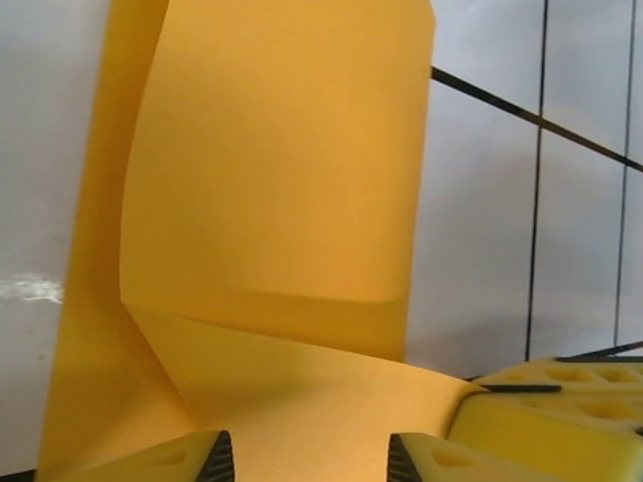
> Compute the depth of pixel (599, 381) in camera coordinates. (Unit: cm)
Approx. 12.9 cm
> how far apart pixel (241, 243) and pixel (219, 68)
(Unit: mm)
Approx. 38 mm
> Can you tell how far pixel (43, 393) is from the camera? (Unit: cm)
Approx. 8.9 cm
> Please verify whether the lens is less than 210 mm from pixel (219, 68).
Yes
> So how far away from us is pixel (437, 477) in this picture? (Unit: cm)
Approx. 7.2 cm
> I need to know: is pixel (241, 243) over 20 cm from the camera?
No
